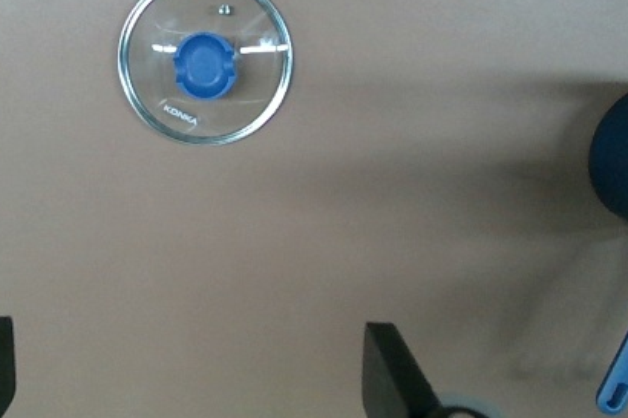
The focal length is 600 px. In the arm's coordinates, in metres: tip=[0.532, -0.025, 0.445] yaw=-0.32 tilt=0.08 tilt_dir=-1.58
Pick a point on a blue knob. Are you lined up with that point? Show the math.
Blue knob: at (202, 57)
Going straight down, the gripper lands at: (206, 122)
Error right in the picture ~ -0.001 m
Error up in the picture ~ 0.068 m
Picture right, in the arm's axes = (cos(yaw), sin(yaw)) = (cos(-0.32), sin(-0.32)) = (0.949, -0.315)
Picture up, in the arm's axes = (-sin(yaw), cos(yaw)) = (0.315, 0.949)
Move = error right * picture right + error up * picture up = -0.001 * (0.949, -0.315) + 0.068 * (0.315, 0.949) = (0.020, 0.065) m
Goal = tip + move = (0.532, -0.025) + (0.020, 0.065) = (0.552, 0.040) m
Distance to move = sqrt(0.020**2 + 0.065**2) = 0.068 m
Lined up (within 0.02 m)? 0.068 >= 0.02, so no
